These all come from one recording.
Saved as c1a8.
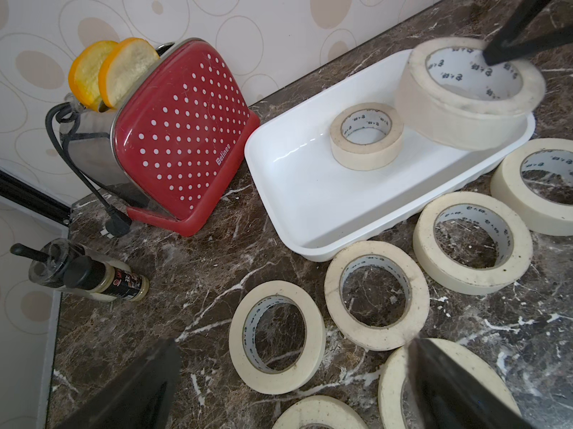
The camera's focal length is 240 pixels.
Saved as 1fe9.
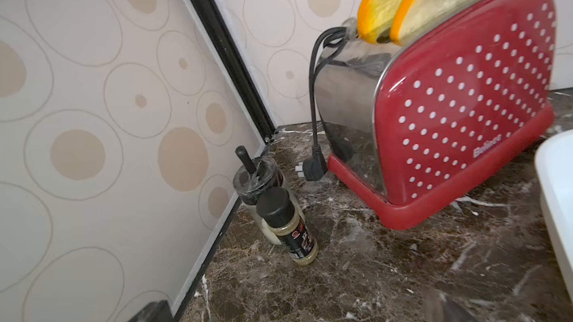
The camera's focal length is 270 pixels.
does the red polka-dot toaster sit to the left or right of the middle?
right
